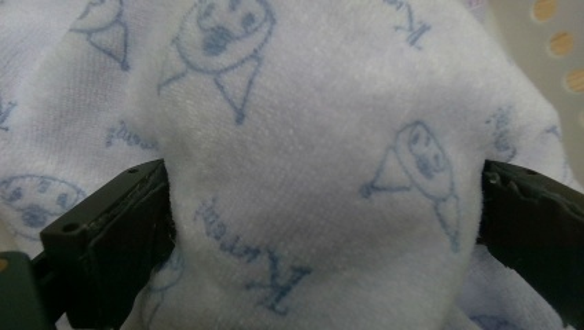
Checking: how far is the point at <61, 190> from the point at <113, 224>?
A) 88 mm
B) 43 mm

B

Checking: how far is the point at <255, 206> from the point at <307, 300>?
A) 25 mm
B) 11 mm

A

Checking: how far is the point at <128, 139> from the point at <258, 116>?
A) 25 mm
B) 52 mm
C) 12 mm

B

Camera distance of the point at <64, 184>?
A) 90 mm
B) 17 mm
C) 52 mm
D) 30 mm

A

